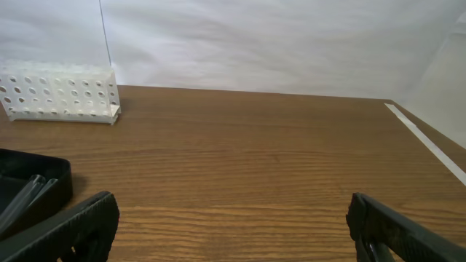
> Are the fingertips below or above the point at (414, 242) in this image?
above
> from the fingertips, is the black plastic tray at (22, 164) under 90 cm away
yes
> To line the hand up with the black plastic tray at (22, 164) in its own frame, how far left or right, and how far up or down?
left: 28.3 cm; down: 11.3 cm
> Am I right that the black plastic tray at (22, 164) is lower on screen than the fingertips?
no
